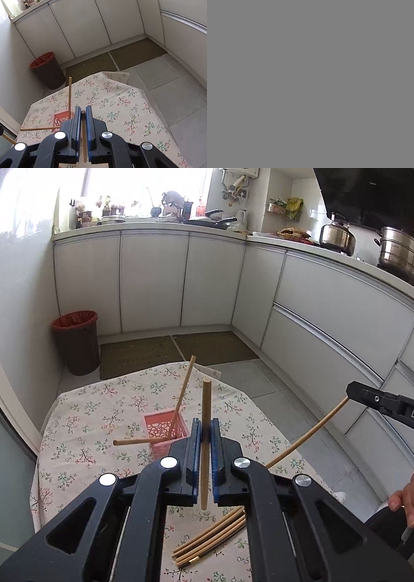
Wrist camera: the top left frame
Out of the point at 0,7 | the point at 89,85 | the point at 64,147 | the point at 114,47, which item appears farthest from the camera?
the point at 114,47

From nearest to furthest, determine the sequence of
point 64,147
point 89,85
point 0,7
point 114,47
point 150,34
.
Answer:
point 64,147 < point 89,85 < point 0,7 < point 150,34 < point 114,47

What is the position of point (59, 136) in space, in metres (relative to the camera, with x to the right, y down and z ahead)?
(-0.027, 0.035, 0.075)

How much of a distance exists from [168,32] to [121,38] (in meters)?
0.56

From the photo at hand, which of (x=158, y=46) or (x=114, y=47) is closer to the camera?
(x=158, y=46)

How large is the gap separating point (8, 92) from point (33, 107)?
268mm

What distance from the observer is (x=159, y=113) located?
0.70 m

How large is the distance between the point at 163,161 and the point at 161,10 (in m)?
1.01

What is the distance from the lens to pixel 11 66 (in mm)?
801

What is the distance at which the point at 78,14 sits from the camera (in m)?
1.05

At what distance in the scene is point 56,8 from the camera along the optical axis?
3.154 feet

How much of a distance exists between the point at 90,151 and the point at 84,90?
0.55 metres

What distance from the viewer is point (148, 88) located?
86.4 centimetres

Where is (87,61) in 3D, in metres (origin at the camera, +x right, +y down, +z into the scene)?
(-0.169, -0.247, 1.372)

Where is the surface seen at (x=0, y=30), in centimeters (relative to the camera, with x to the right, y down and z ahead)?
(-81.6, -43.7, 72.2)

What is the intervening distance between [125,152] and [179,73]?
38.33 inches

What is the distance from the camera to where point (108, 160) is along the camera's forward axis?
69 millimetres

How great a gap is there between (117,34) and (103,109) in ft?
3.21

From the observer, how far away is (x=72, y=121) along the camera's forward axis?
3.84 inches

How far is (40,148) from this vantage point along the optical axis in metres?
0.06

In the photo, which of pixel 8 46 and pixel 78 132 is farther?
pixel 8 46

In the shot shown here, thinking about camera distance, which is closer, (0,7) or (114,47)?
(0,7)

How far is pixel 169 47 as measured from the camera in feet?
3.10
